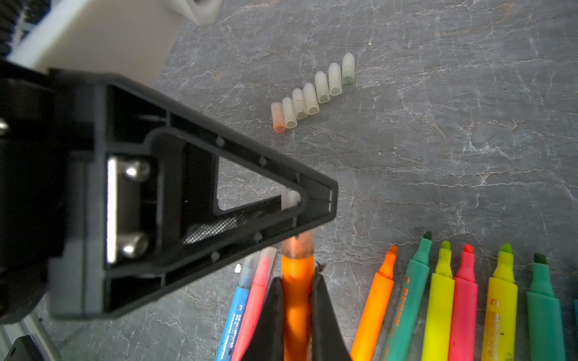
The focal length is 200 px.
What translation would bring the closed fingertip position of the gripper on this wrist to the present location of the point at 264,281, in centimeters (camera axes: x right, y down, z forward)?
(-3.1, 5.1, 11.0)

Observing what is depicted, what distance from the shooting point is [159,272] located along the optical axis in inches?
2.45

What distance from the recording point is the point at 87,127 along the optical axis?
0.061m

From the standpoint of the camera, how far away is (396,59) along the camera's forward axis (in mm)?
245

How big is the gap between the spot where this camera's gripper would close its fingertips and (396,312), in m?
0.118

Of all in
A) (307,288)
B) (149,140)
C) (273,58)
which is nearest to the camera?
(149,140)

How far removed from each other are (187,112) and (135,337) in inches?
12.37

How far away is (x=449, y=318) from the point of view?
0.148 m

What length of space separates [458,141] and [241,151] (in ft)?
0.701

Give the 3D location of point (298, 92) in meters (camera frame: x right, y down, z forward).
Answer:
(0.002, -0.097, 0.262)

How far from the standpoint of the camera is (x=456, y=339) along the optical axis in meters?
0.144

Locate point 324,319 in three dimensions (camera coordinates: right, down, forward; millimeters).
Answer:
(9, 46, 69)

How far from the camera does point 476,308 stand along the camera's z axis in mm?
147

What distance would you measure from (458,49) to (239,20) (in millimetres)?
353

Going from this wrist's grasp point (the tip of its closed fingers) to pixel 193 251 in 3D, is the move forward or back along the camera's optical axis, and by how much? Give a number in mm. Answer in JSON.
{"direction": "back", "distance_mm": 25}

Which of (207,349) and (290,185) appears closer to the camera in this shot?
(290,185)

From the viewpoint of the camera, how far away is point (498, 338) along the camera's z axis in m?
0.136

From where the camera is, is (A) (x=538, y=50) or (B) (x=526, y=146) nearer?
(B) (x=526, y=146)

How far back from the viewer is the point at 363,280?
185 millimetres

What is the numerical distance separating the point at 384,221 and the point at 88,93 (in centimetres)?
20.8

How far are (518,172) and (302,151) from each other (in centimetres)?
19.7

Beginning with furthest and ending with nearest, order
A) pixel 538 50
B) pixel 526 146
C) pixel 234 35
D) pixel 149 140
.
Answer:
pixel 234 35 > pixel 538 50 > pixel 526 146 > pixel 149 140

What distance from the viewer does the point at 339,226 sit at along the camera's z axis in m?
0.206

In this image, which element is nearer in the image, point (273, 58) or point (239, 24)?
point (273, 58)

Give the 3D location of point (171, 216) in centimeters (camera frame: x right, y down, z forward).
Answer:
(-4.4, 1.4, 7.1)

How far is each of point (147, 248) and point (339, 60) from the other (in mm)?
285

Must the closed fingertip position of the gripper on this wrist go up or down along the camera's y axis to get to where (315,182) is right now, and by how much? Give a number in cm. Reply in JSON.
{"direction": "up", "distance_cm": 4.7}
